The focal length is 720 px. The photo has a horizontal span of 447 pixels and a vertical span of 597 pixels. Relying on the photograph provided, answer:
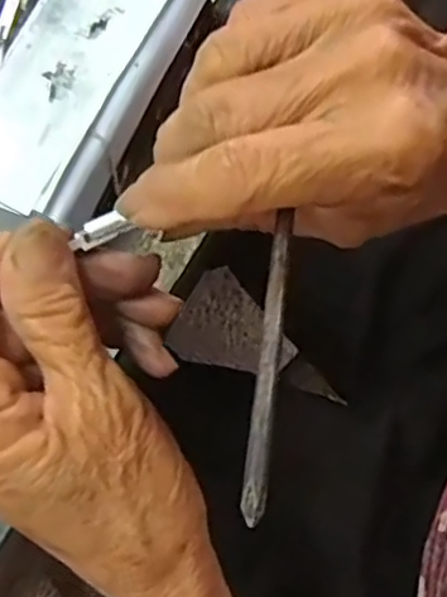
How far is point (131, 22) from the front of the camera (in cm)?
30.2

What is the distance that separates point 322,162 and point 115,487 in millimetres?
98

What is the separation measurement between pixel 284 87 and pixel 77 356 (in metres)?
0.09

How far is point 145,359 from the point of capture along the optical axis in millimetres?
227

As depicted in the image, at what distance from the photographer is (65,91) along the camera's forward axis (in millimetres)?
295

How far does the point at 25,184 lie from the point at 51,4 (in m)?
0.08

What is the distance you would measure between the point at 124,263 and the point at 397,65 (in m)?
0.09

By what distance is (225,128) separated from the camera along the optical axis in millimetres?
181

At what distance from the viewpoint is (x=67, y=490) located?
0.18 m

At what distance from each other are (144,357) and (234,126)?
82 millimetres

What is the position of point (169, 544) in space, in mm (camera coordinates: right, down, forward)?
(-14, 66, 193)

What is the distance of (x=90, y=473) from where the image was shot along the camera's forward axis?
18.5cm

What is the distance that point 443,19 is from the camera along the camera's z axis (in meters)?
1.20

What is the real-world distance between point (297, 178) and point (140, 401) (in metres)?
0.07

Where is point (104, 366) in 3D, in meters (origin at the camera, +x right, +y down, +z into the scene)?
(-0.032, 0.018, 0.192)

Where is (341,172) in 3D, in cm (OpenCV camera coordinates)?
(2.8, -3.0, 17.1)

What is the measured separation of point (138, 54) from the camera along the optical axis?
0.30 m

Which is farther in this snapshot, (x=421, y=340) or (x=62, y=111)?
(x=421, y=340)

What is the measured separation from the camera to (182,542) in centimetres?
19.5
